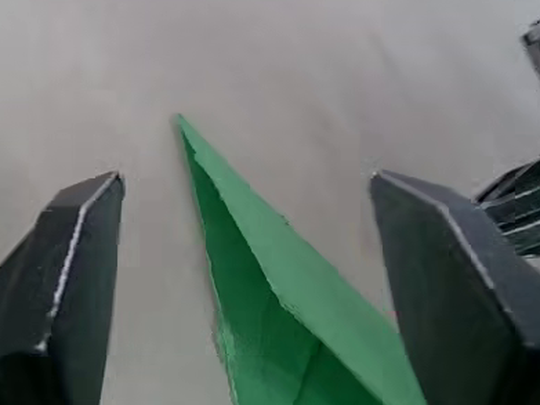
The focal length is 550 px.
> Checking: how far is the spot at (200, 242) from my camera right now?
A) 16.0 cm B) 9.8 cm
A
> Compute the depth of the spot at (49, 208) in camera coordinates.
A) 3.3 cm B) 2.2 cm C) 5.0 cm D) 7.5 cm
D
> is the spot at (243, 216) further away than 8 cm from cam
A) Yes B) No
A
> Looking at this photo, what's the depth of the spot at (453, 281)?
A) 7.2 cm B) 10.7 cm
A
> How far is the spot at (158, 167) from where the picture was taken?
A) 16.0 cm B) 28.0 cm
A
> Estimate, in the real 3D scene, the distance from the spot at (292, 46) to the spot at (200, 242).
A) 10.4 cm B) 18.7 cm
A
